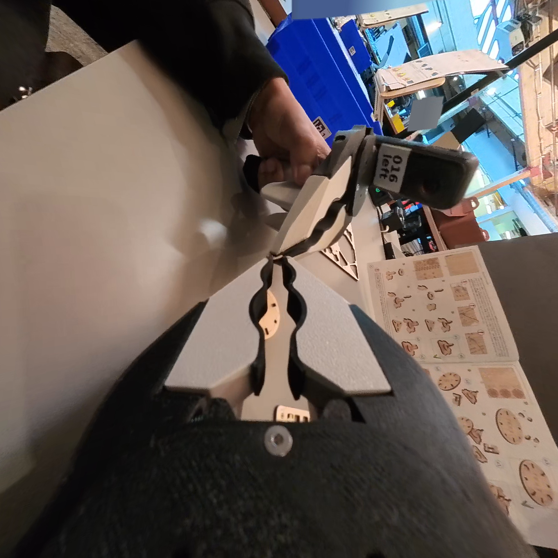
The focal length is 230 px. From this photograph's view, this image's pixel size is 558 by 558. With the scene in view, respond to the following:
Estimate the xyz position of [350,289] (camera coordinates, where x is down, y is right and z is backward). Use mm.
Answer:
(18, 118, -384)

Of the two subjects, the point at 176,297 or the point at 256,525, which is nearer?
the point at 256,525

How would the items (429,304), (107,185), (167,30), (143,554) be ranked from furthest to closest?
(429,304)
(167,30)
(107,185)
(143,554)

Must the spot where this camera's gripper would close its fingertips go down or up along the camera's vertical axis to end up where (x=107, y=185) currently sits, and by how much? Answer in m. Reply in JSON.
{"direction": "up", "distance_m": 0.046}

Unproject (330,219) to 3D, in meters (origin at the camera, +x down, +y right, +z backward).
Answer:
(-0.050, 0.044, -0.198)

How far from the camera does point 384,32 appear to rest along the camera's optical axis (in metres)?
4.41

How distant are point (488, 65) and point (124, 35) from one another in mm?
1401

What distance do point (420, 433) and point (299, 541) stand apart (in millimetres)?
35

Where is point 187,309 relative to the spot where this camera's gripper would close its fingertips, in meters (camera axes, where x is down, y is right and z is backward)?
(0.036, -0.064, -0.012)

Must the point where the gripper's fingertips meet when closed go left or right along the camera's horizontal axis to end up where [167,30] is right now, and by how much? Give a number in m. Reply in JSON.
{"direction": "left", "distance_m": 0.098}

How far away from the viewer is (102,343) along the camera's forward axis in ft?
0.41

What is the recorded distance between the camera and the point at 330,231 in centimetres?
19.4

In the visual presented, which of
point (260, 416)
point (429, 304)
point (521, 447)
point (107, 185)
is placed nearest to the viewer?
point (107, 185)

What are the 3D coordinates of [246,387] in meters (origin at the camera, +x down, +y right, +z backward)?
(0.033, -0.010, -0.071)

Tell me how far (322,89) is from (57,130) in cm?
39.1

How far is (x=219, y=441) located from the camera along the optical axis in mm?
50

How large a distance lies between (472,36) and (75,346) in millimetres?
7206

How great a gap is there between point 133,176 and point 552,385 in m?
0.52

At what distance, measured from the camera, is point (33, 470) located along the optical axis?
9.4cm

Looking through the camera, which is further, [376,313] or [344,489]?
[376,313]

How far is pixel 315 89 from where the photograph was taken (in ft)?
1.28

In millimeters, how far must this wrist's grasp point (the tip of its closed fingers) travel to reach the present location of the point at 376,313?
309

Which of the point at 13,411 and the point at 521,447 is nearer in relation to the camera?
the point at 13,411

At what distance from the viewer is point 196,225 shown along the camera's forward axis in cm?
19.4

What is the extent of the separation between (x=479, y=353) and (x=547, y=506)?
0.16m

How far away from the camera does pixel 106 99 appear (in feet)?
0.56

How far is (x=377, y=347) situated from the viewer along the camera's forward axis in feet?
0.25
